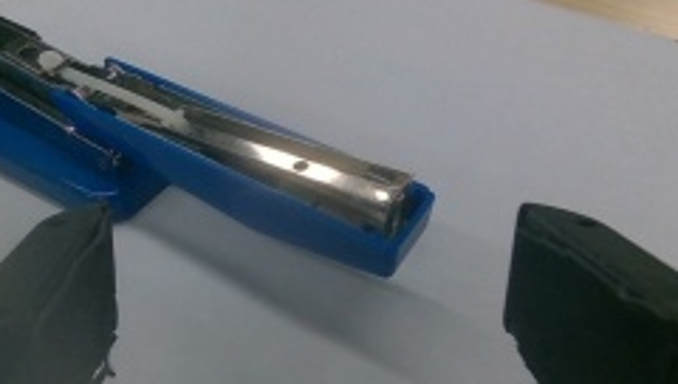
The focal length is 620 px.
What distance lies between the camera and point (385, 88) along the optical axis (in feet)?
0.802

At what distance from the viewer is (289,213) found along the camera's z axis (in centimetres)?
15.0

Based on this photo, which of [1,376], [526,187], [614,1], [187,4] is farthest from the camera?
[614,1]

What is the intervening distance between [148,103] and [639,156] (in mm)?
167

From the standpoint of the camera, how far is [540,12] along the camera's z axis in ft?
0.982

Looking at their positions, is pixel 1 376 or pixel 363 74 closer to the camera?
pixel 1 376

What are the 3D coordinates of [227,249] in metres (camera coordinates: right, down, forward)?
(-0.033, 0.017, 0.177)

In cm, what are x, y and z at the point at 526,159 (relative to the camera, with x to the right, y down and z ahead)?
(6.3, -1.1, 22.0)

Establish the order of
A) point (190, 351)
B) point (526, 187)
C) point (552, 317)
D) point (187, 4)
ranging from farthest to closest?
point (187, 4)
point (526, 187)
point (190, 351)
point (552, 317)

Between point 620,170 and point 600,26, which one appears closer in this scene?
point 620,170

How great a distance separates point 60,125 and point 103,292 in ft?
0.374

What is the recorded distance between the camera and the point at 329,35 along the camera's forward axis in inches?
10.66

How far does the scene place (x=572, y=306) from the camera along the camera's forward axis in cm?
8.5

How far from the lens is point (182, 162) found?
0.162 m

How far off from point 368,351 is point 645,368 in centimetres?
9.1

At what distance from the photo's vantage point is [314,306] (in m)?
0.166

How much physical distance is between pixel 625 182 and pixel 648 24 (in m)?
0.169

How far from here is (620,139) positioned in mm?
233

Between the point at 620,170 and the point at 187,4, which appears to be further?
the point at 187,4

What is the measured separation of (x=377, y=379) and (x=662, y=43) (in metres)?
0.216

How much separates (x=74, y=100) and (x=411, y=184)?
0.333 ft

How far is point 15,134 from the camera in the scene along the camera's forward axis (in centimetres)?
19.0

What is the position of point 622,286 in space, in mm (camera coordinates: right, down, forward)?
(33, 11, 78)
